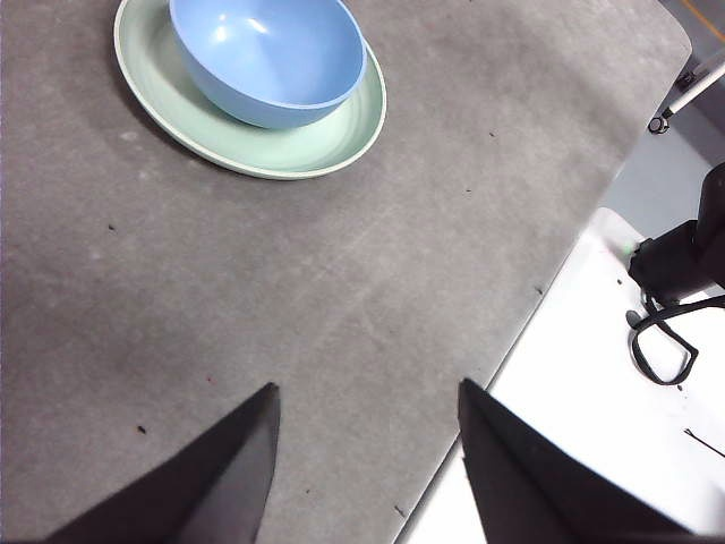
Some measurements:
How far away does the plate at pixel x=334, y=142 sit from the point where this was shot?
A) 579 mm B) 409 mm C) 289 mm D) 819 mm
B)
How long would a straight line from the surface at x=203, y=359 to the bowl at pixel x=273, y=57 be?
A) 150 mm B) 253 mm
B)
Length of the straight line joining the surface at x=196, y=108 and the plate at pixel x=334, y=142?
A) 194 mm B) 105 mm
B)
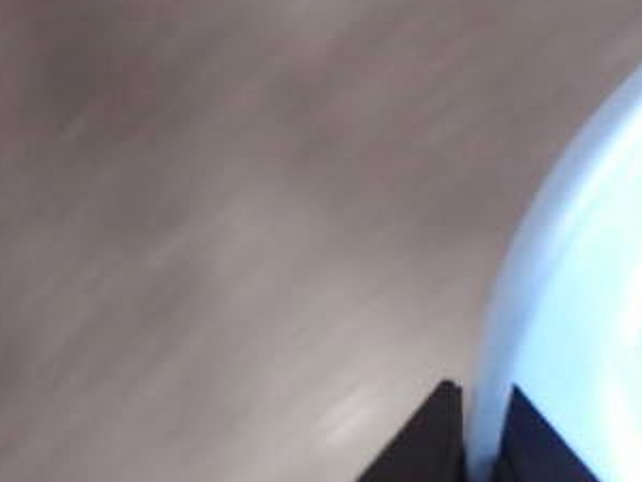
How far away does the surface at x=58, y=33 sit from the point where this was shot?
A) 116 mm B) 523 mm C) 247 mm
C)
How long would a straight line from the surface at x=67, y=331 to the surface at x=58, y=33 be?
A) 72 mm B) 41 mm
A)
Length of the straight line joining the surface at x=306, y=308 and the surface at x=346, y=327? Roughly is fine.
11 mm
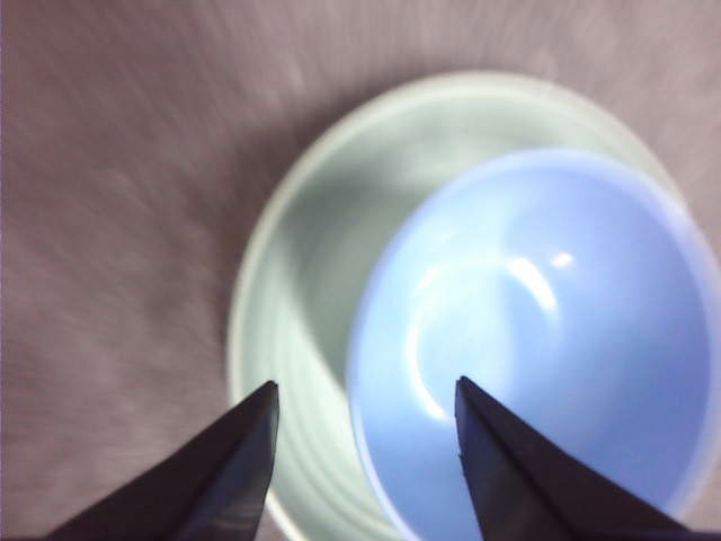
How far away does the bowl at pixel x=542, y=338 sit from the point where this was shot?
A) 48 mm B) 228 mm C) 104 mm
B)
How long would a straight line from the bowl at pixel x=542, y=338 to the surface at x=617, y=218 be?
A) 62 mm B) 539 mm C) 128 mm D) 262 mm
A)
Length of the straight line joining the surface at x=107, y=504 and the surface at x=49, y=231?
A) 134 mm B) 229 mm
A)
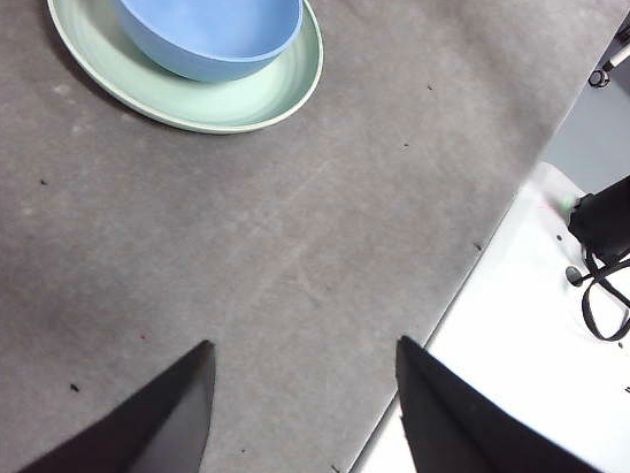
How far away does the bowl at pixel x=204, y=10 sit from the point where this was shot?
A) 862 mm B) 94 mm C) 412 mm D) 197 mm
C)
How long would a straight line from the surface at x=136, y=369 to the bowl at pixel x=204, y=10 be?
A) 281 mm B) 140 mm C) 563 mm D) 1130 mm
A)
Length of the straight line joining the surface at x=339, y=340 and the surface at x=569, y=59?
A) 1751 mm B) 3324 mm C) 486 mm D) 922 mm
C)
